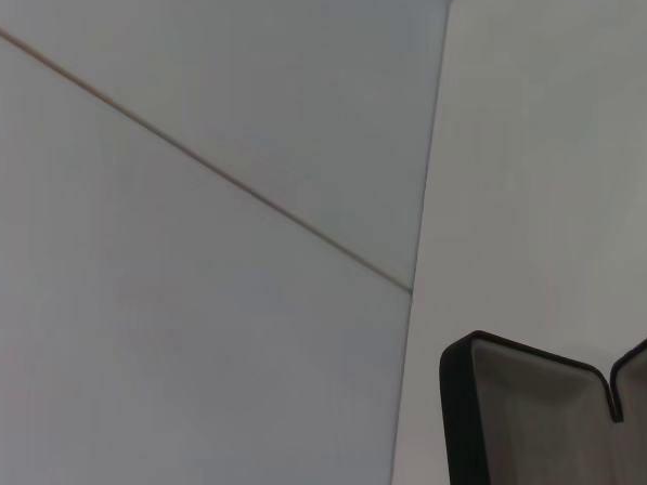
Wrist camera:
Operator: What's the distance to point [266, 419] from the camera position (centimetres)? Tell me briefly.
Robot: The depth is 35.5 cm.
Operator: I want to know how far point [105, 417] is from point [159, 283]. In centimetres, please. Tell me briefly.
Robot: About 7.4 cm.
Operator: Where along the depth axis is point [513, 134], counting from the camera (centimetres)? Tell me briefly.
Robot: Roughly 48.9 cm from the viewpoint.
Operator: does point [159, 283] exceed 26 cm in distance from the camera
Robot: yes
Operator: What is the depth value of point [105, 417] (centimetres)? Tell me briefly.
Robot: About 30.1 cm.
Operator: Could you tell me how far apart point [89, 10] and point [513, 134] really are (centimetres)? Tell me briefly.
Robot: Just about 29.9 cm.
